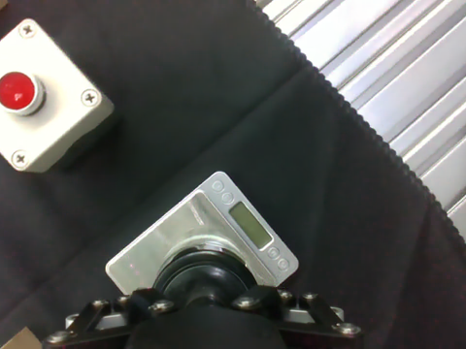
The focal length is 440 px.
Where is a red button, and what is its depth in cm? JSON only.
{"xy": [16, 86], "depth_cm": 27.7}
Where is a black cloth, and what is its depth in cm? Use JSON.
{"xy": [230, 107], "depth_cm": 38.0}
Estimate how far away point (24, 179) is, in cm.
37.0
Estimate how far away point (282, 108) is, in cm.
38.1
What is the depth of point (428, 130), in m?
0.388
